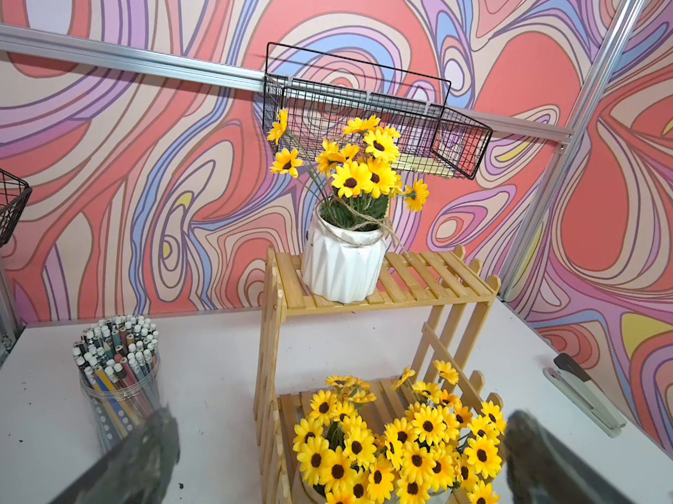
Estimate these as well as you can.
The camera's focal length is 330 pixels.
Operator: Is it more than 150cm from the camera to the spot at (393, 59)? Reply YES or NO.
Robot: NO.
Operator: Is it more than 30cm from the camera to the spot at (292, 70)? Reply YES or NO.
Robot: YES.
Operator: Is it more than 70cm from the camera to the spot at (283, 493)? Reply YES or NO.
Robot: NO.
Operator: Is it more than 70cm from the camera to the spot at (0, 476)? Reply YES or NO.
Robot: NO.
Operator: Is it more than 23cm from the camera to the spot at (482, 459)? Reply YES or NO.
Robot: YES.
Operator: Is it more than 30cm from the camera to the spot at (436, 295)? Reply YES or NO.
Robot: YES.
